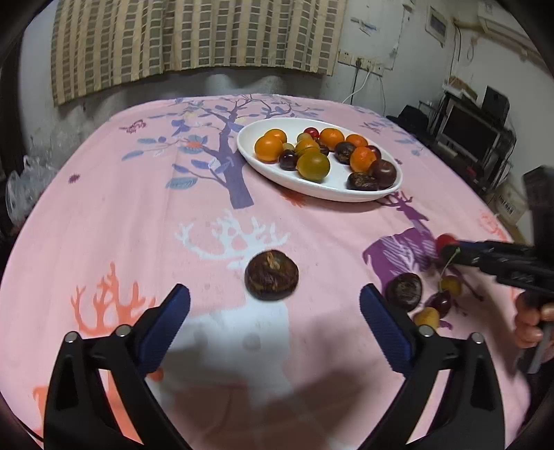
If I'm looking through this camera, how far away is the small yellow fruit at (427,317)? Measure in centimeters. 13.5
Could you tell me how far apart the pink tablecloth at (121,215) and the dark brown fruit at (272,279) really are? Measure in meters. 0.180
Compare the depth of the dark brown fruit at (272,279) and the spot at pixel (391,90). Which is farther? spot at pixel (391,90)
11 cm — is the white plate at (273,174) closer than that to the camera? No.
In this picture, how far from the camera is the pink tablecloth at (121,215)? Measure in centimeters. 19.1
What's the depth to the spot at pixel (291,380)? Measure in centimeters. 11.6
